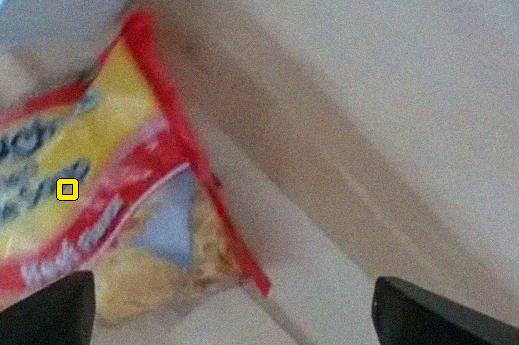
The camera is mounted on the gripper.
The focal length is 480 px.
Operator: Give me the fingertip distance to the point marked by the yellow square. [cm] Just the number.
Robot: 9.1
